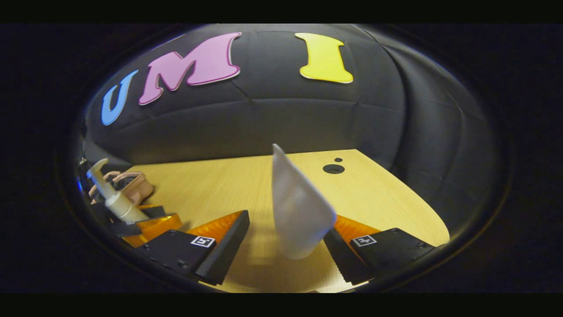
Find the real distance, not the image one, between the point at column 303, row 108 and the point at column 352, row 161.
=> That's roughly 0.230 m.
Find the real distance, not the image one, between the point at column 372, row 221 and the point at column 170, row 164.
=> That's roughly 0.698 m.
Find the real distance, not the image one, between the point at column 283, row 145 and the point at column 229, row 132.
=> That's roughly 0.177 m.
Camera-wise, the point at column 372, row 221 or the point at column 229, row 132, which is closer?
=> The closer one is the point at column 372, row 221.
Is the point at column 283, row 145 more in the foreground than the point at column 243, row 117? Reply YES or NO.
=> NO.
